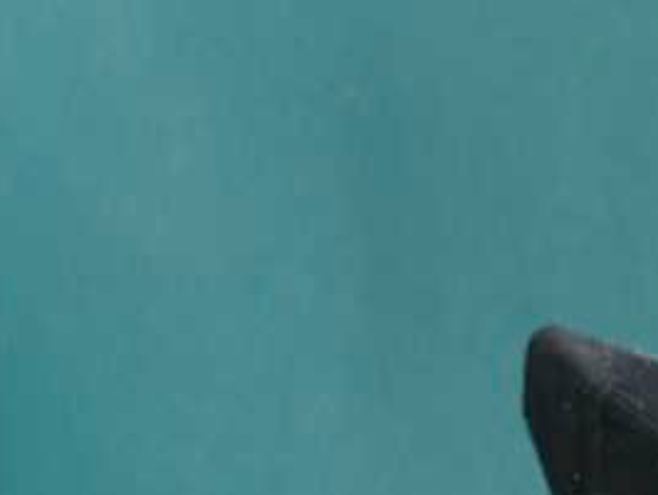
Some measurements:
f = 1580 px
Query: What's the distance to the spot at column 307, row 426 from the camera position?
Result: Approximately 25.5 cm
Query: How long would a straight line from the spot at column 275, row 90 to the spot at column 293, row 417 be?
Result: Approximately 5.5 cm
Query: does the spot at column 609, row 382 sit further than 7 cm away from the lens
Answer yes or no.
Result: Yes
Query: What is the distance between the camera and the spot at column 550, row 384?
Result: Approximately 15.6 cm
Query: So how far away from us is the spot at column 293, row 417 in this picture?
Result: Approximately 25.5 cm
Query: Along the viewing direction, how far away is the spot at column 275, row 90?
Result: Approximately 26.4 cm
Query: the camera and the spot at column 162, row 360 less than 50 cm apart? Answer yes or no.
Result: Yes
